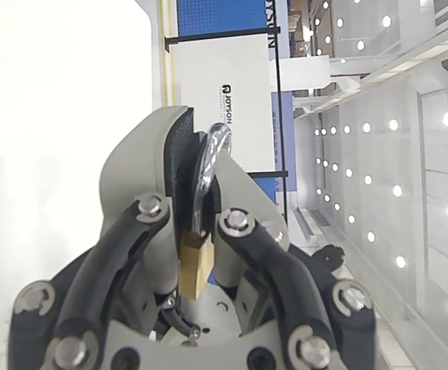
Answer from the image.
Prompt: The spot at (356, 208) is less than 6m from camera, true?
(A) No (B) Yes
Response: (A) No

Prompt: How far back from the lens is the spot at (417, 95)?
(A) 8.87m (B) 3.93m (C) 5.90m
Response: (C) 5.90m

Prompt: Calculate the distance from the spot at (417, 95) to the spot at (320, 79).
(A) 1.79m (B) 3.29m (C) 0.98m (D) 0.53m
Response: (A) 1.79m

